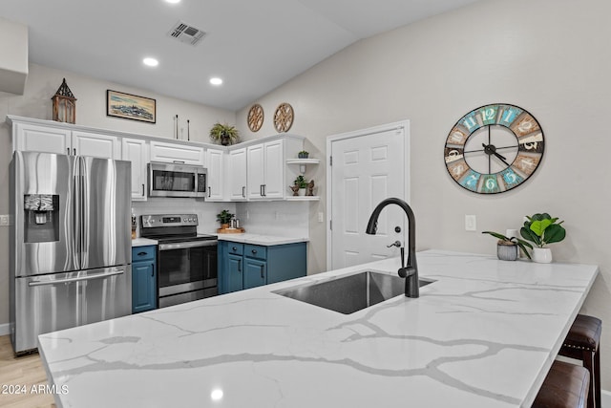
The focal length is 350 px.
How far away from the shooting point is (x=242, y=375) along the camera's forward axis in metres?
0.74

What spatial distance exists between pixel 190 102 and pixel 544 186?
4139 mm

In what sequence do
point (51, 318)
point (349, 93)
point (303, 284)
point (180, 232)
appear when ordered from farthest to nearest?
point (180, 232) > point (349, 93) > point (51, 318) > point (303, 284)

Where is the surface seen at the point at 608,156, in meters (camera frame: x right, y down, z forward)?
(1.86, -0.29, 2.13)

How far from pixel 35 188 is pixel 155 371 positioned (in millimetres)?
2885

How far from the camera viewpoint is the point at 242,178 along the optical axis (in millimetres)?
4492

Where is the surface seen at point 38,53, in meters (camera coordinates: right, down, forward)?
(-2.57, -1.45, 3.35)

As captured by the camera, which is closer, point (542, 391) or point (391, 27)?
point (542, 391)

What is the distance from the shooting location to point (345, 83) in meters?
3.67

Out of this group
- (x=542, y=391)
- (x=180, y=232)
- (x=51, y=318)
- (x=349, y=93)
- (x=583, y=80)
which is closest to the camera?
(x=542, y=391)

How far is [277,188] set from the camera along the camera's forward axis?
399cm

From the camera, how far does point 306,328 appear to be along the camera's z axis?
1.03 m

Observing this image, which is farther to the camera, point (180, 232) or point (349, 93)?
point (180, 232)

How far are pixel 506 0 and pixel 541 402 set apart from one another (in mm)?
2648

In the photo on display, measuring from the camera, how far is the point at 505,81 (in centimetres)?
254

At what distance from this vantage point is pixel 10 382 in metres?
2.46

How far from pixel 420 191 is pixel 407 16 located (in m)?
1.52

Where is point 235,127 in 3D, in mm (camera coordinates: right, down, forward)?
(-1042, -1134, 5156)

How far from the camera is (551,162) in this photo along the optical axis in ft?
7.70

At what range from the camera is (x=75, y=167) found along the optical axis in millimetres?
3066

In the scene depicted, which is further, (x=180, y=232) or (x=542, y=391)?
(x=180, y=232)

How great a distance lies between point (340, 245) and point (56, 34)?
10.8 ft

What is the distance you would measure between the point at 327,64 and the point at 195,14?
147cm
